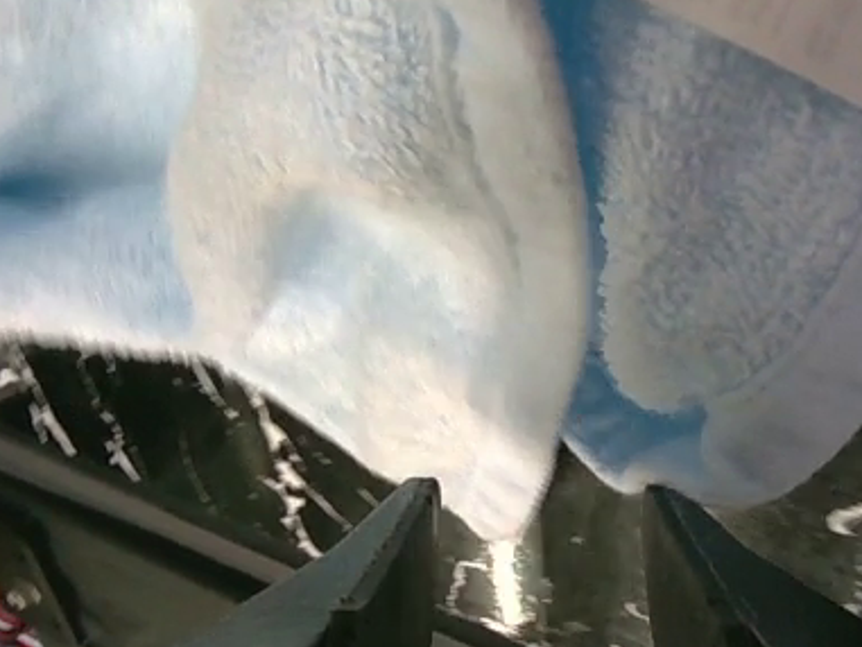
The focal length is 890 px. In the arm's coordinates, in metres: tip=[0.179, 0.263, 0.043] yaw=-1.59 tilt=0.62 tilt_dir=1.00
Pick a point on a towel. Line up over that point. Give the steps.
Towel: at (643, 184)
Going straight down, the gripper lands at: (629, 408)
Error right in the image: about 0.012 m
Error up in the image: about 0.054 m
Image right, in the arm's axes = (cos(yaw), sin(yaw)) = (cos(-1.59), sin(-1.59)) = (-0.019, -1.000)
Image up, in the arm's axes = (-sin(yaw), cos(yaw)) = (1.000, -0.019)
Move = error right * image right + error up * image up = 0.012 * (-0.019, -1.000) + 0.054 * (1.000, -0.019) = (0.054, -0.013) m
Goal = tip + move = (0.179, 0.263) + (0.054, -0.013) = (0.233, 0.250) m
Distance to move = sqrt(0.054^2 + (-0.013)^2) = 0.056 m
Lined up before moving (within 0.02 m)? 0.056 >= 0.02, so no
